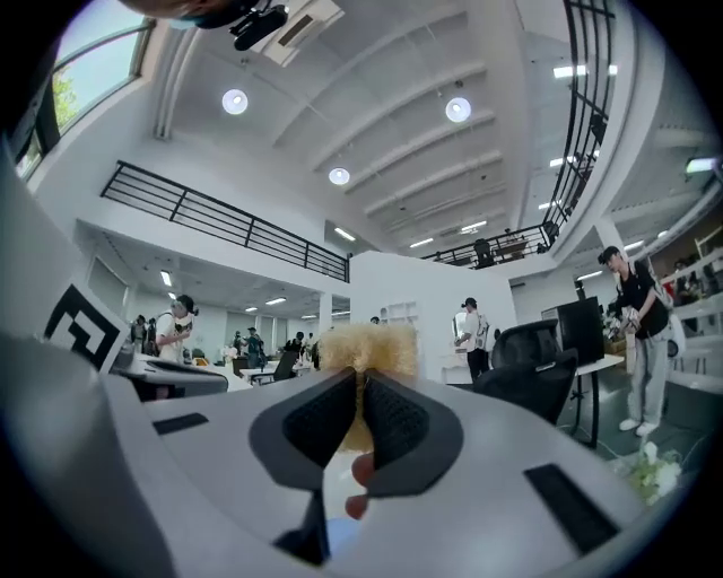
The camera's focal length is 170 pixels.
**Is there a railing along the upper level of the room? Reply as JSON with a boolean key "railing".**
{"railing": true}

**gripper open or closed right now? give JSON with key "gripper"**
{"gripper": "closed"}

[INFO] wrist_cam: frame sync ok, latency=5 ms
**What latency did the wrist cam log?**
The logged latency is 5 ms.

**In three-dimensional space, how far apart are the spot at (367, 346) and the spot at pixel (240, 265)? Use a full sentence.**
In the real scene, the spot at (367, 346) and the spot at pixel (240, 265) are separated by 3.42m, point to point.

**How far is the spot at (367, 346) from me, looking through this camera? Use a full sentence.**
From where the picture was taken, the spot at (367, 346) is about 0.10m away.

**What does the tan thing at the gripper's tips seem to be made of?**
It looks like a fuzzy, fibrous material, something like plush or fur.

